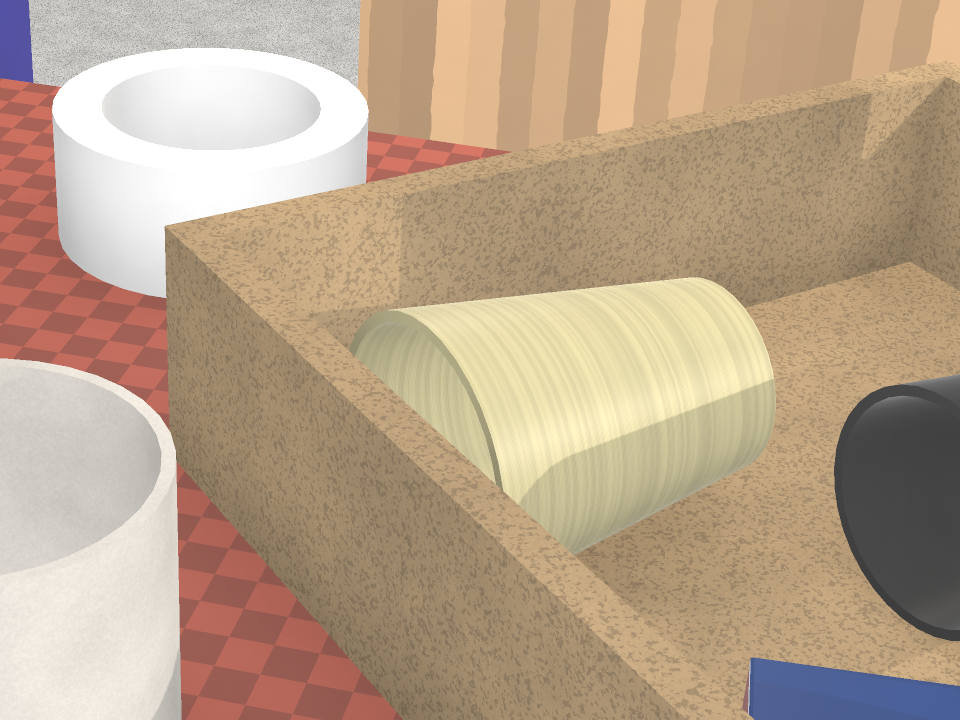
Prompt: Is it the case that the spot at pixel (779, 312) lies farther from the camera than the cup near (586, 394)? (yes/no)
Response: Yes.

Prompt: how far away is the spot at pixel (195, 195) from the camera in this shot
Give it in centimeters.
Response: The depth is 62.7 cm.

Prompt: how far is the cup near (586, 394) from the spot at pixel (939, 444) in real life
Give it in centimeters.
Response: Somewhere around 11.7 cm.

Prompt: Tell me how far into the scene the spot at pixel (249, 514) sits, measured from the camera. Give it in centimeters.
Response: 52.4 cm.

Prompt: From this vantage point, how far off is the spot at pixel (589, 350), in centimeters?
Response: Around 48.5 cm.

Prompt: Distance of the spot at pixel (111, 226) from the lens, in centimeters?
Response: About 64.1 cm.

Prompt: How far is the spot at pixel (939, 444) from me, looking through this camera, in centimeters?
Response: 53.4 cm.

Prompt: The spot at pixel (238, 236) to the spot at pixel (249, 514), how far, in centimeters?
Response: About 7.6 cm.

